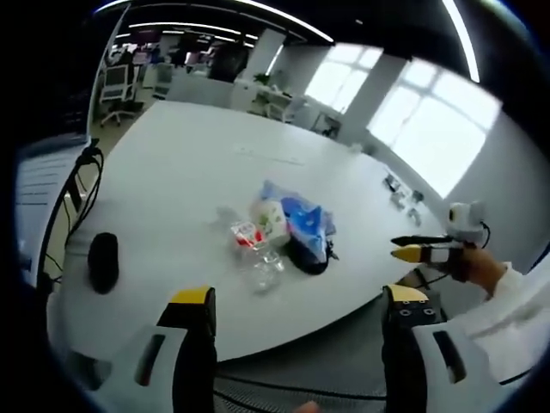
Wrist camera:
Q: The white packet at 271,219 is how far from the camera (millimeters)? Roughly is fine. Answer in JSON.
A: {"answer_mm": 353}
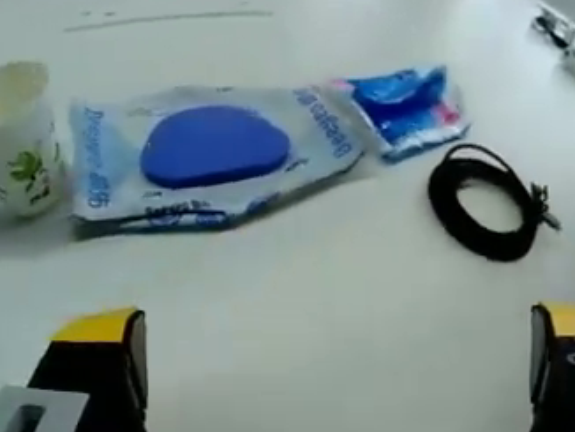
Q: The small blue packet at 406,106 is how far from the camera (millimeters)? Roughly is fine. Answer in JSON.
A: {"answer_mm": 328}
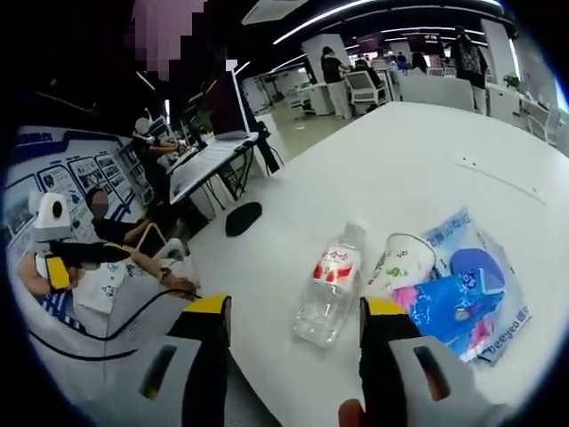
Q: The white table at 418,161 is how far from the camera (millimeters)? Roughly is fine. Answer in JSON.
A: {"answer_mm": 360}
